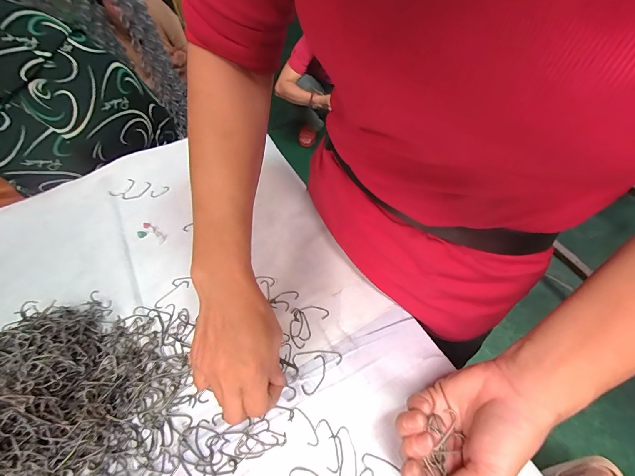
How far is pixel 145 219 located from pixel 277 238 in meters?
0.199

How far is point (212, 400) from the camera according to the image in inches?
12.03

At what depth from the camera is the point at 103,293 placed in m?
0.391

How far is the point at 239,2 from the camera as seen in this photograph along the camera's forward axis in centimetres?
23.5

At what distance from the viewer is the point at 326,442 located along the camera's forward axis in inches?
10.84

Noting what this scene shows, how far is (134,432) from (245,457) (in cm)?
11.0

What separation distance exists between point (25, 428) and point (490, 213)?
0.436 metres

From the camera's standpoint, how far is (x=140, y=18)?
95.4 centimetres

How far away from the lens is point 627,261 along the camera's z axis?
0.728 ft

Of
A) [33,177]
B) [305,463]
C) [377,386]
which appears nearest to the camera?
[305,463]

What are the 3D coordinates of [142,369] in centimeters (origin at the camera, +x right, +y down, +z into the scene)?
(-17.9, 13.6, 32.4)

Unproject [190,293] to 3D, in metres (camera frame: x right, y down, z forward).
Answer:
(-0.152, 0.067, 0.379)

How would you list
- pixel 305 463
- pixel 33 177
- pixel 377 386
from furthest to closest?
pixel 33 177 → pixel 377 386 → pixel 305 463

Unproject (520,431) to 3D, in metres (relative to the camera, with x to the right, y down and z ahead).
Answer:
(0.131, 0.125, 0.198)

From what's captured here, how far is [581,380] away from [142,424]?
359 mm

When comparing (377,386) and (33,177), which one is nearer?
(377,386)

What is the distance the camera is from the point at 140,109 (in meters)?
0.646

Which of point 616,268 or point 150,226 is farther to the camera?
point 150,226

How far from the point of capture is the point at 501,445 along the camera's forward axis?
0.197 meters

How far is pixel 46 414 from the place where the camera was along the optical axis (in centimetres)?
28.9

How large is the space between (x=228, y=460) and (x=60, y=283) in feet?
1.003
